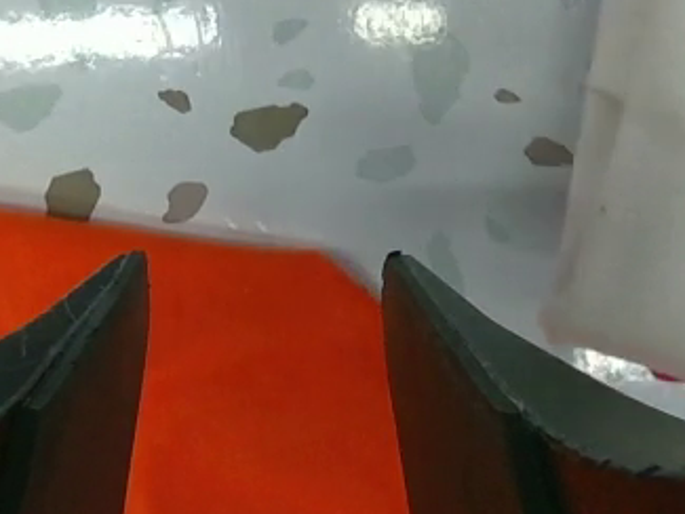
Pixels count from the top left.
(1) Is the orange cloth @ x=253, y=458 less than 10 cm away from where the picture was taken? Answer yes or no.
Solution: No.
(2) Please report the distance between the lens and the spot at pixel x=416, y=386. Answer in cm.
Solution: 11.9 cm.
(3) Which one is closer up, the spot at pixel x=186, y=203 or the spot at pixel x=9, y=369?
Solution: The spot at pixel x=9, y=369.
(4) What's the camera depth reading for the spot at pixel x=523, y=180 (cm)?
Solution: 19.0 cm.
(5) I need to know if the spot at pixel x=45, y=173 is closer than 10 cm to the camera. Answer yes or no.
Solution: No.
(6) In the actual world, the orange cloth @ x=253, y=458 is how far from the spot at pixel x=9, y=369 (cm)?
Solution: 13.1 cm.
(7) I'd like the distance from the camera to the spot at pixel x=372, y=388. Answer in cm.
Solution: 20.7 cm.
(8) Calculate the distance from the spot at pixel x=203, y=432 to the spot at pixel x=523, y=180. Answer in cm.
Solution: 10.2 cm.
